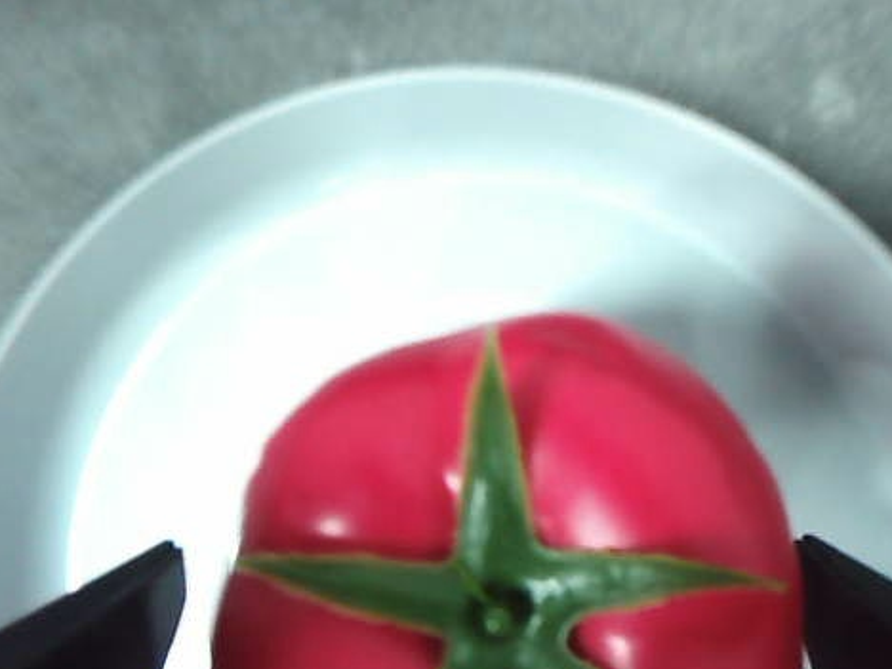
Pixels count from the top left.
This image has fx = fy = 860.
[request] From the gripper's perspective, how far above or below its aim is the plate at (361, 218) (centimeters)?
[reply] 3.8 centimetres up
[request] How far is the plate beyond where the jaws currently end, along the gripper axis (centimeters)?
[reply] 5.7 centimetres
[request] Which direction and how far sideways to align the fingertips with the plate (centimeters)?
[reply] 2.5 centimetres to the left
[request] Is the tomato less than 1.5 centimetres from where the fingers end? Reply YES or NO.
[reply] NO
